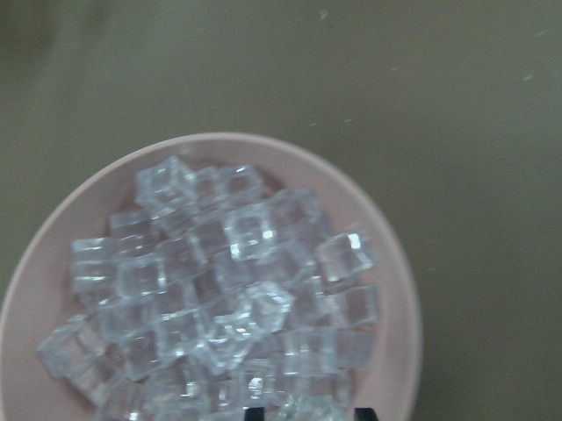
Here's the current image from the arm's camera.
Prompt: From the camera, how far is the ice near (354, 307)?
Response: 21.6 centimetres

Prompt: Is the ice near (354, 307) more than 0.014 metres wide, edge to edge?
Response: yes

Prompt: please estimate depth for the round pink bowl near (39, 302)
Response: 20.8 centimetres

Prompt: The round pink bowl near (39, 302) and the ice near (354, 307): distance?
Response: 16.2 centimetres

